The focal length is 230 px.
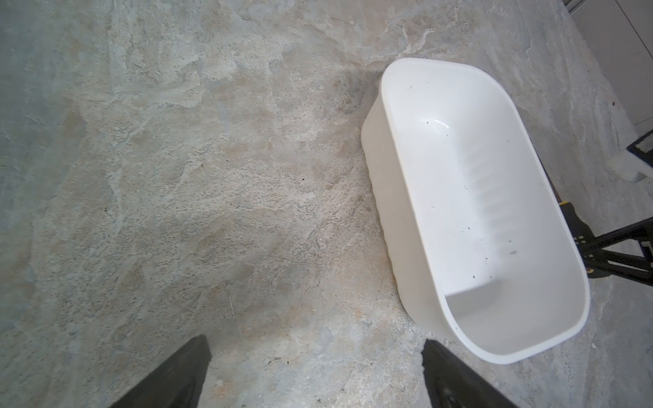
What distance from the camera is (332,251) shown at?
203mm

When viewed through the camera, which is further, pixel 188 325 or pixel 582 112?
pixel 582 112

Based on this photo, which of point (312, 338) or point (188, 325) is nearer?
point (188, 325)

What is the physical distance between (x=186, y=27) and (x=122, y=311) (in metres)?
0.239

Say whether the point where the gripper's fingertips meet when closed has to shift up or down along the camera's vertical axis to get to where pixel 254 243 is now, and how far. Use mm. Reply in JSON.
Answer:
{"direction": "up", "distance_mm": 23}

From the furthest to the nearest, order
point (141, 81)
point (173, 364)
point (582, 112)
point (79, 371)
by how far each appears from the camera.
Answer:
point (582, 112)
point (141, 81)
point (79, 371)
point (173, 364)

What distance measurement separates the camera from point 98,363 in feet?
0.462

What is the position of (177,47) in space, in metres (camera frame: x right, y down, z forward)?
(-0.135, -0.139, 0.213)

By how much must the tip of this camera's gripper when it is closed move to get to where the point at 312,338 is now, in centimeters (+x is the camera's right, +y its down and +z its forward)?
(-0.7, 4.6, 8.4)

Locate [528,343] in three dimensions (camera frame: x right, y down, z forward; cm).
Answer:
(15.6, 9.7, 17.2)

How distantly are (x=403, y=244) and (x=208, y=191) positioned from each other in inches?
6.50

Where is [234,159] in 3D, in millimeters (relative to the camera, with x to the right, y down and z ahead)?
(-76, -38, 200)

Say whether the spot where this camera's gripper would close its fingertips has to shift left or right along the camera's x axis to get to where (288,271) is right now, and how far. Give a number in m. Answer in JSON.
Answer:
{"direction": "left", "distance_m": 0.028}

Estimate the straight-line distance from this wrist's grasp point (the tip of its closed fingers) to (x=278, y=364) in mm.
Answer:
98

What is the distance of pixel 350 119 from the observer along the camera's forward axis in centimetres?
24.7

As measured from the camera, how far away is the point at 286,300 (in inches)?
7.14

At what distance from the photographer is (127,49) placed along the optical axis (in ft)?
0.654

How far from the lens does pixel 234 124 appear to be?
0.209 metres

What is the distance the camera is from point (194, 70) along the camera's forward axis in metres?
0.212

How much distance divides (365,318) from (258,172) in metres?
0.150

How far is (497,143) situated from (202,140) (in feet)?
1.021

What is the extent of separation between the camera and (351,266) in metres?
0.204

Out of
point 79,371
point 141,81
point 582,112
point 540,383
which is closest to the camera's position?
point 79,371

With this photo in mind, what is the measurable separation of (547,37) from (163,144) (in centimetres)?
64.9

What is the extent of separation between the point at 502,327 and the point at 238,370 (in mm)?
220

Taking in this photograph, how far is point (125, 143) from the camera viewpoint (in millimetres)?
179
